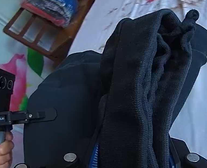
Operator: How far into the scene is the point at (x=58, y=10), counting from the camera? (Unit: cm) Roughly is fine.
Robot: About 121 cm.
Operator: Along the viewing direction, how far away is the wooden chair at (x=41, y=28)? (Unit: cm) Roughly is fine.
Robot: 129 cm or so.
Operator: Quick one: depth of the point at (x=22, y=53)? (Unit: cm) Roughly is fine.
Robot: I'd estimate 145 cm.
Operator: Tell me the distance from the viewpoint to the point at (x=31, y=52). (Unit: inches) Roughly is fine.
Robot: The camera is 60 in from the point at (x=31, y=52).
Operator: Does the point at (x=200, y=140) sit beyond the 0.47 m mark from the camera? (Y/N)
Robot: N
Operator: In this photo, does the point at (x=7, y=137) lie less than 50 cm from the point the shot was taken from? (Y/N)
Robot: Y
